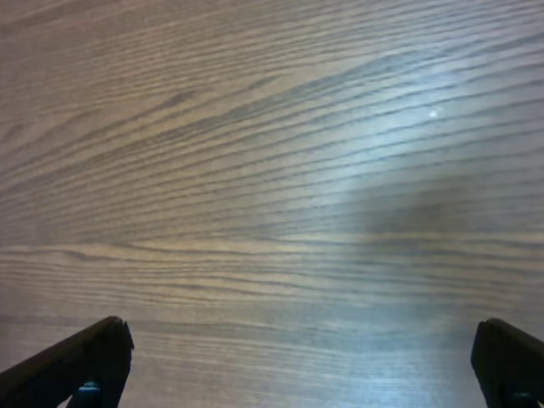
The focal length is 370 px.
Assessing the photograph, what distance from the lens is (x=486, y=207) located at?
0.747 feet

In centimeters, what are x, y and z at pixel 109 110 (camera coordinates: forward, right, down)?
(32.7, -13.9, -8.1)

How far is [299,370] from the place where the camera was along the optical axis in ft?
0.955

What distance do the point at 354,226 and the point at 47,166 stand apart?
0.960ft

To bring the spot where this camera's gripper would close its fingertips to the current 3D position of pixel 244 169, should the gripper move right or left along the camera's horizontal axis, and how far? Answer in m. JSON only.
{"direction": "left", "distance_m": 0.028}

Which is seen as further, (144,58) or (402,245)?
(144,58)

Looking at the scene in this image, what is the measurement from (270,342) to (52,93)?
0.294 m

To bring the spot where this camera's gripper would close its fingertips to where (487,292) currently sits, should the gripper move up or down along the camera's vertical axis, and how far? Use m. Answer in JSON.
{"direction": "down", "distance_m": 0.025}

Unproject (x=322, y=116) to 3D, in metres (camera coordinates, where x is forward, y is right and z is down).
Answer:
(0.260, 0.037, -0.063)

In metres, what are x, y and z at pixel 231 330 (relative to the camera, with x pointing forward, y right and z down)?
(0.310, -0.032, 0.105)

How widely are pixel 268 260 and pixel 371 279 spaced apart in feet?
0.264

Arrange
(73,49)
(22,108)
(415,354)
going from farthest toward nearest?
(22,108) → (73,49) → (415,354)

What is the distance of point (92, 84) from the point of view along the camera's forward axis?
33.1 cm

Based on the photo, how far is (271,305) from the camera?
11.54 inches

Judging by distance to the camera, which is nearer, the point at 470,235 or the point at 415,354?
the point at 470,235

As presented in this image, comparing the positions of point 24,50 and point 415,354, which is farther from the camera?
point 24,50

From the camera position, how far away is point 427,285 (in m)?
0.247

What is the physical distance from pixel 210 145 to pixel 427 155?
16.4cm

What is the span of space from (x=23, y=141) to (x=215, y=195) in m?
0.211

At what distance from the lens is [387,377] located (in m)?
0.266

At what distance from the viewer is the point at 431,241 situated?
0.243 m

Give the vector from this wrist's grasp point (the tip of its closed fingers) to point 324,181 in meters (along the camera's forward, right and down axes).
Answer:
(0.171, 0.031, -0.050)

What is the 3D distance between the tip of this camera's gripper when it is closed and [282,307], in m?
0.201

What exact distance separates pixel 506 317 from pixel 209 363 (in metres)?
0.236

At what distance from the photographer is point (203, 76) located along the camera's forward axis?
0.291m

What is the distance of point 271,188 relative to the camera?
0.281 meters

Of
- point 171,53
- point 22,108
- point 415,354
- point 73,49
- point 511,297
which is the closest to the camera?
point 511,297
